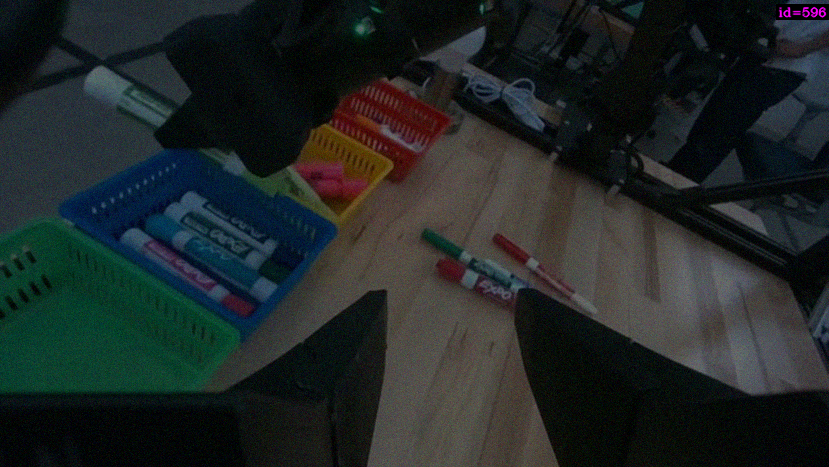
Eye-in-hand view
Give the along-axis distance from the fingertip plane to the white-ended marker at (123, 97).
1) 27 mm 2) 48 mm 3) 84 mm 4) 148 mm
4
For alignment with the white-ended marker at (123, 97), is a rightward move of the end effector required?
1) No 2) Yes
1
